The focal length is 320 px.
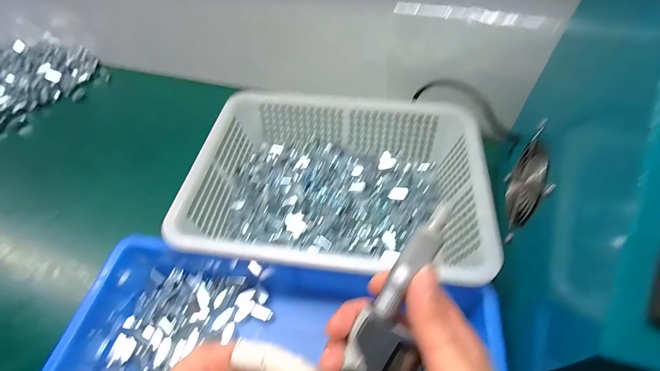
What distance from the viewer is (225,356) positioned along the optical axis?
202 millimetres

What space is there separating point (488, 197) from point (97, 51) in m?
0.75

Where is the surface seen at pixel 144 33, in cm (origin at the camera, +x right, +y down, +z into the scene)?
(-34.7, -28.4, 60.7)

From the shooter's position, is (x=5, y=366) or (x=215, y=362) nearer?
(x=215, y=362)

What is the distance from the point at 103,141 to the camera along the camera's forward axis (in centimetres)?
62.0

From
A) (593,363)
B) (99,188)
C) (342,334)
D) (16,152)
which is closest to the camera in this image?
(342,334)

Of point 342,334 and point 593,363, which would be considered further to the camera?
point 593,363

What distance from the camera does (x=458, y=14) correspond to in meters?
0.34

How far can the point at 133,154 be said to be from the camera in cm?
65.1

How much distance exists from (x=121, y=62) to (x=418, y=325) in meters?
0.72

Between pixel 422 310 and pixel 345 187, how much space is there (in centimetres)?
24.7

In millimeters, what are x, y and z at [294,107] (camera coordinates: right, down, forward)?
(-47, -105, 436)

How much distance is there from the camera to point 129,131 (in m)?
0.63

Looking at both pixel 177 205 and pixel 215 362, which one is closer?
pixel 215 362

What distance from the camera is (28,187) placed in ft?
1.86

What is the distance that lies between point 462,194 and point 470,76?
0.919 feet

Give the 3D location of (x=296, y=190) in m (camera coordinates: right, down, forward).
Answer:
(-0.041, 0.006, 0.400)

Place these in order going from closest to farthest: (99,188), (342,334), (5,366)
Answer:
(342,334)
(5,366)
(99,188)

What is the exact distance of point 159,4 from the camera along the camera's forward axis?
1.897 feet

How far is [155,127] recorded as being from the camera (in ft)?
2.14

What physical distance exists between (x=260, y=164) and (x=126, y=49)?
1.376ft

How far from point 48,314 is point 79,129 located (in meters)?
0.37

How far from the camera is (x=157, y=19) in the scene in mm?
589
